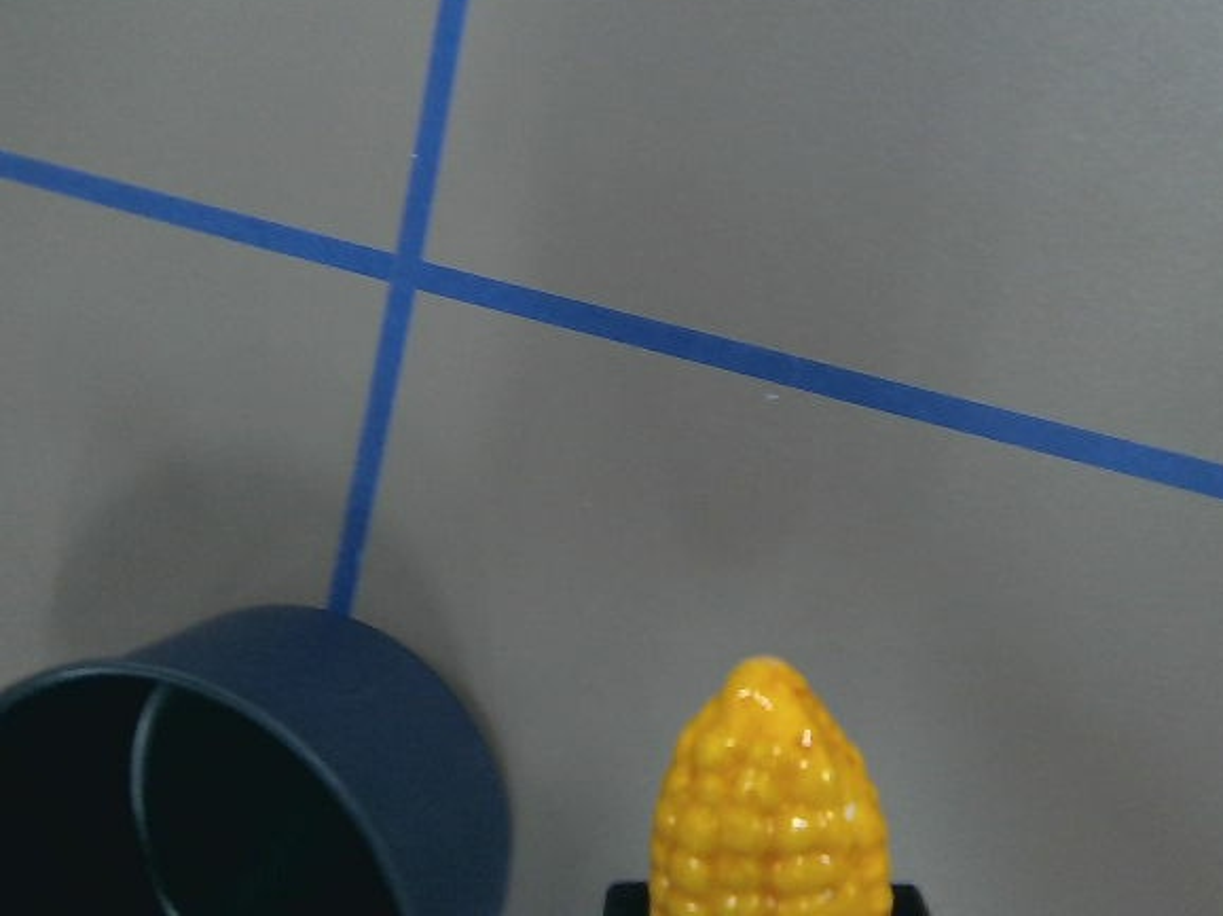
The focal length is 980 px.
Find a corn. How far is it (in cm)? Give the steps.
Position in the image: (767, 800)
Edges: (663, 785), (874, 785)
Size in pixels = 874 - 663 = 211 px
Physical size ≈ 3.4 cm
Depth = focal length × physical size / size in pixels = 980 × 3.4 / 211 = 15.8 cm
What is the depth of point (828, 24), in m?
0.308
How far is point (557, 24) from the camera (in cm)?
32.5
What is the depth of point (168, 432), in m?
0.364
